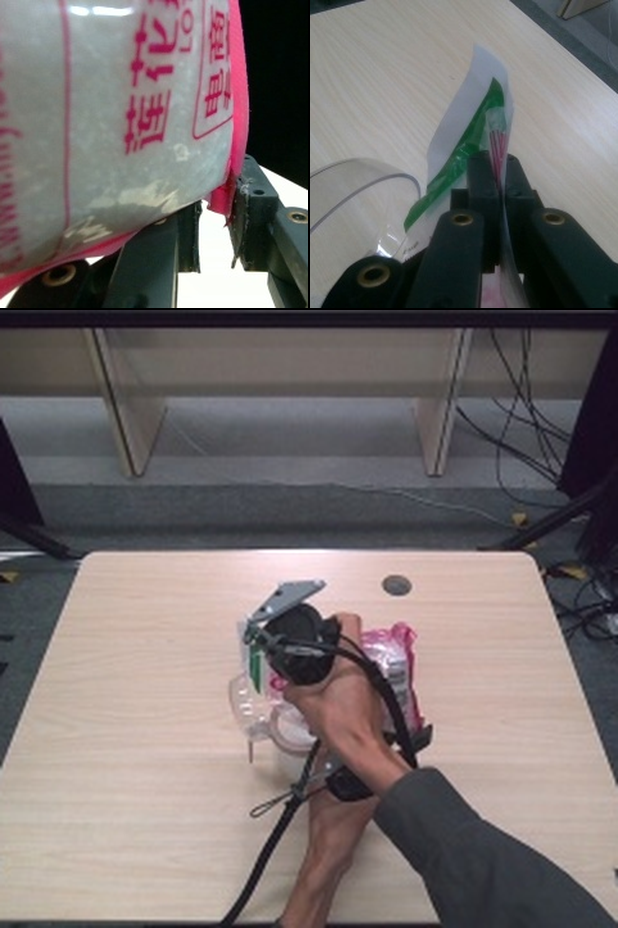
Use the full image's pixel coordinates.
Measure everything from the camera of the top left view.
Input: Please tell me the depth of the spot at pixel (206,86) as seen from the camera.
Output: The depth is 2.4 inches.
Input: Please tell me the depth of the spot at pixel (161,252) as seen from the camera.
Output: The depth is 2.4 inches.
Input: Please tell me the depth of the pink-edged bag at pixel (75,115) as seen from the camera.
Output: The depth is 1.8 inches.
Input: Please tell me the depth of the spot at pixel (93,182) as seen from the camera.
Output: The depth is 2.1 inches.
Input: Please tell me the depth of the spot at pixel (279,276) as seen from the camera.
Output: The depth is 2.8 inches.
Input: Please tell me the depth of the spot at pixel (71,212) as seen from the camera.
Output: The depth is 2.1 inches.
